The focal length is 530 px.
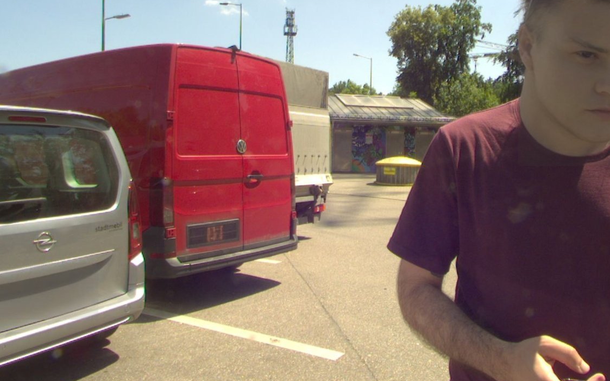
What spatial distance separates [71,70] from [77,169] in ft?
9.28

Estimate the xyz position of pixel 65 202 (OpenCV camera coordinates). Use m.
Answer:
(-1.66, 0.07, 3.62)

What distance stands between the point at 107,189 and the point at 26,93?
347 centimetres

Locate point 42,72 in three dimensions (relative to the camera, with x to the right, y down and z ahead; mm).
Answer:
(-3252, -1361, 6363)

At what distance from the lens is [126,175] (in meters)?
4.01

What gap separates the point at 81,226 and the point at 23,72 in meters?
4.10

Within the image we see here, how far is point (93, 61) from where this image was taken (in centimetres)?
568

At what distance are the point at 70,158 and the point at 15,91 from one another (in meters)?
3.20

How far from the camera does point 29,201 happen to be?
3266 millimetres

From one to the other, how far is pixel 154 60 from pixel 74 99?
4.46ft

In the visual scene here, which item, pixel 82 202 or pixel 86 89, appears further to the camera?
pixel 86 89

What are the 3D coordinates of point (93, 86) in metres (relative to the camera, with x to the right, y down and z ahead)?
(-2.35, -1.07, 5.63)

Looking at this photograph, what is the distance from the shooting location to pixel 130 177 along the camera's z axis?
13.3ft

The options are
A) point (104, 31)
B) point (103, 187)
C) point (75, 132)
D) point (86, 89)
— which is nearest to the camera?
point (75, 132)

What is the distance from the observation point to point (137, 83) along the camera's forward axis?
5166 mm

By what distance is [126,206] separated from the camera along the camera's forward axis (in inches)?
156

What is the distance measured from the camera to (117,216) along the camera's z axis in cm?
388

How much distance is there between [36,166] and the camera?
343 centimetres

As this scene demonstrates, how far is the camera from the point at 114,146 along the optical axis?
392cm

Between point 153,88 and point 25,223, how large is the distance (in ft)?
6.81

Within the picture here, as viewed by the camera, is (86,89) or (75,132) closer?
(75,132)

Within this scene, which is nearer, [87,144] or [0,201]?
[0,201]

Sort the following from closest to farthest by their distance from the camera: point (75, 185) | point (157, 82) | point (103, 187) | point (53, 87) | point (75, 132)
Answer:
point (75, 132), point (103, 187), point (75, 185), point (157, 82), point (53, 87)
